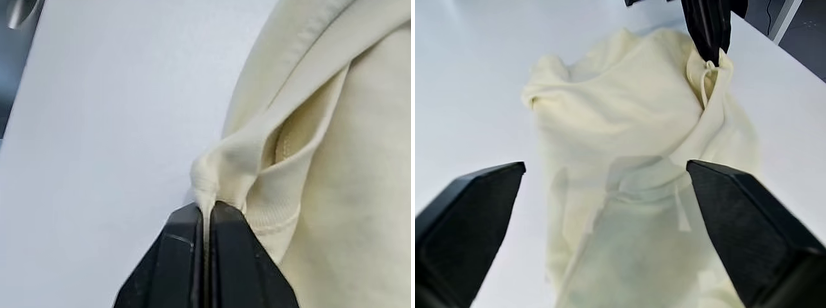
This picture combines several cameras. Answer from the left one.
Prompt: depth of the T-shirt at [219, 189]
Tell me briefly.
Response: From the lens, the T-shirt at [219, 189] is about 9.0cm away.

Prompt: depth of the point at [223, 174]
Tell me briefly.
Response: From the lens, the point at [223, 174] is about 9.0cm away.

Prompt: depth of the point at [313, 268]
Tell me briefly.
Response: From the lens, the point at [313, 268] is about 8.5cm away.

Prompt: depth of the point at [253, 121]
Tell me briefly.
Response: From the lens, the point at [253, 121] is about 9.7cm away.

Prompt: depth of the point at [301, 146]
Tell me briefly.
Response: From the lens, the point at [301, 146] is about 9.4cm away.

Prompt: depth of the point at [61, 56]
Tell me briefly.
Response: From the lens, the point at [61, 56] is about 11.9cm away.

